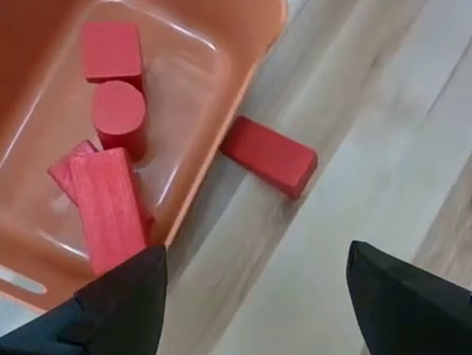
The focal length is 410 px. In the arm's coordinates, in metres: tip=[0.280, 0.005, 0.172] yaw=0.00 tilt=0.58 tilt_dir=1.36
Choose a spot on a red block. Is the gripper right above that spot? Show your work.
Red block: at (268, 156)
Where the gripper would land: (199, 275)
Error right in the picture ~ 0.042 m
Error up in the picture ~ 0.078 m
Picture right, in the arm's axes = (cos(yaw), sin(yaw)) = (cos(0.00), sin(0.00)) = (1.000, 0.000)
Picture up, in the arm's axes = (-sin(yaw), cos(yaw)) = (0.000, 1.000)
Move = error right * picture right + error up * picture up = 0.042 * (1.000, 0.000) + 0.078 * (0.000, 1.000) = (0.042, 0.078) m
Target = tip + move = (0.280, 0.005) + (0.042, 0.078) = (0.322, 0.083) m
Distance to move = sqrt(0.042**2 + 0.078**2) = 0.089 m
Lined up (within 0.02 m)? 0.089 >= 0.02, so no
